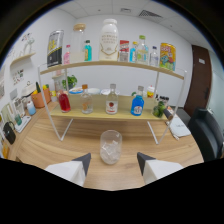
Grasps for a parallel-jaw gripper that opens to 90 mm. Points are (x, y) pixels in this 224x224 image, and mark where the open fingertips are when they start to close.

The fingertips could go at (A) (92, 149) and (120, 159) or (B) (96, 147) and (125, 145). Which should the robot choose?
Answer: B

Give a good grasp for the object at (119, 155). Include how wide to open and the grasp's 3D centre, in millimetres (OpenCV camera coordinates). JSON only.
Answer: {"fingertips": [[97, 142], [124, 144]], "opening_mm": 82, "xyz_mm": [-3, 95, 251]}

